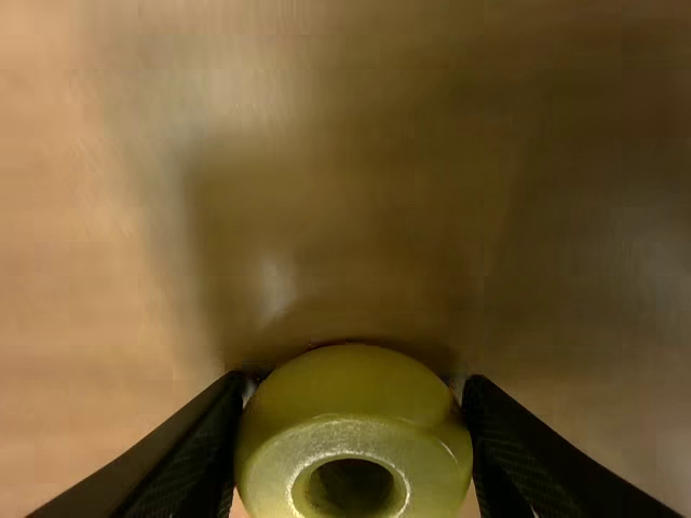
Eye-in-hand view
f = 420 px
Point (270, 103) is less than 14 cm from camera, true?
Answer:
yes
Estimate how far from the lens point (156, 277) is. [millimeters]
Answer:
80 mm
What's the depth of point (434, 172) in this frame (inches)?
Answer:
2.8 in
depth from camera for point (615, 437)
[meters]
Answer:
0.112 m
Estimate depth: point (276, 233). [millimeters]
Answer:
76 mm
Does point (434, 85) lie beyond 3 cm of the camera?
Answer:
yes
